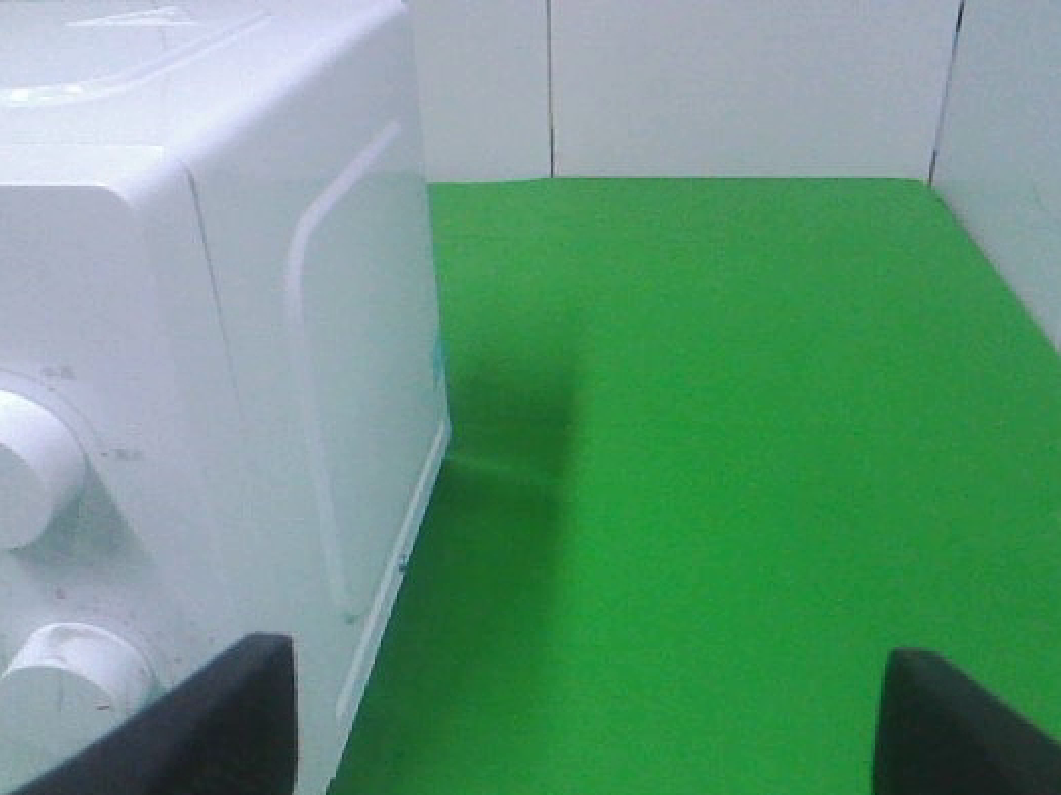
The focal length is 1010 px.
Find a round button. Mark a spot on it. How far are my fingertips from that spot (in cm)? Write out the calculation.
Where the fingertips would meet: at (598, 711), depth ≈ 12.0 cm
Round button: at (17, 466), depth ≈ 23.8 cm
Forward = object depth - fingertip depth = 23.8 - 12.0 = 11.8 cm
Right of the fingertips ≈ -13.5 cm
Down from the fingertips ≈ -2.7 cm
Total distance = √(forward² + right² + down²) = √(11.8² + (-13.5)² + (-2.7)²) = 18.1 cm
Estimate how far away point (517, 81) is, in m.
0.930
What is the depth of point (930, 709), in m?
0.111
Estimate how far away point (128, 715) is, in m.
0.281
